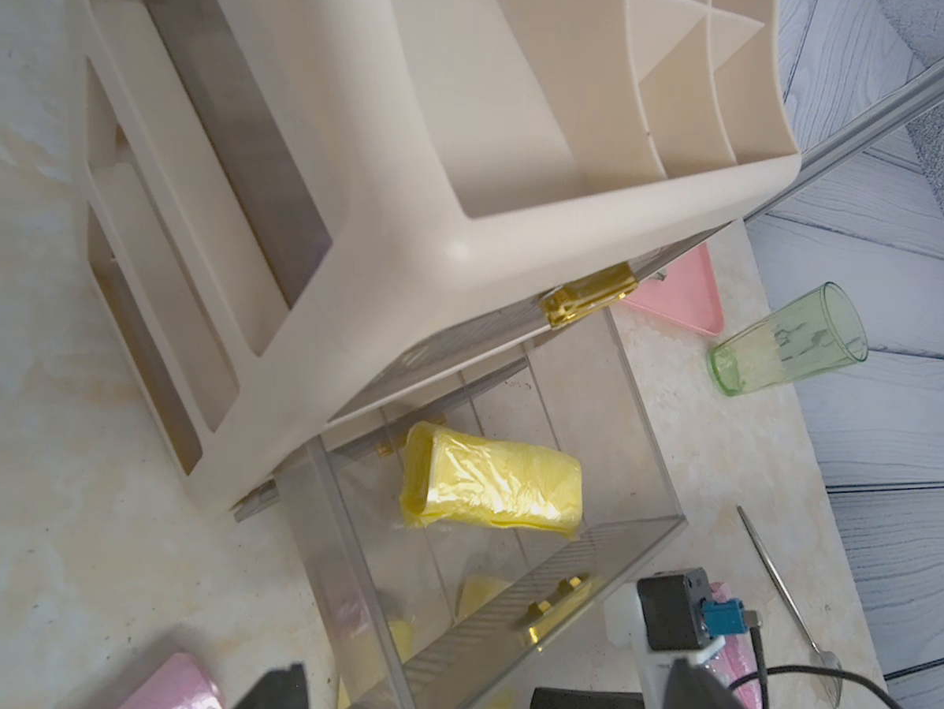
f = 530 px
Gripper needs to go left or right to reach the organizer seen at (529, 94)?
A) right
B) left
A
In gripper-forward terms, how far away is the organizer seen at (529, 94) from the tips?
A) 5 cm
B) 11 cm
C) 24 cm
B
